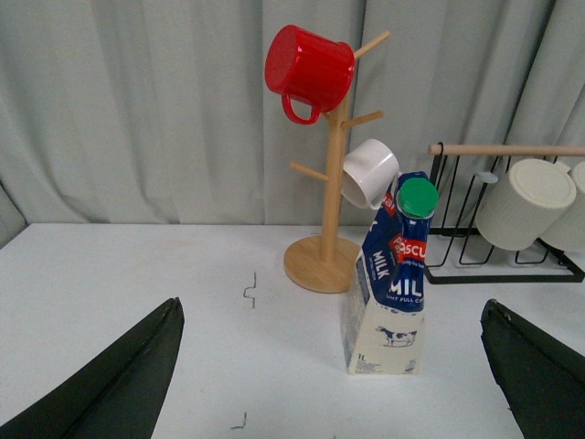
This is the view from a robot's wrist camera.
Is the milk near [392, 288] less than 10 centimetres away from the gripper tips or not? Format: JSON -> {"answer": false}
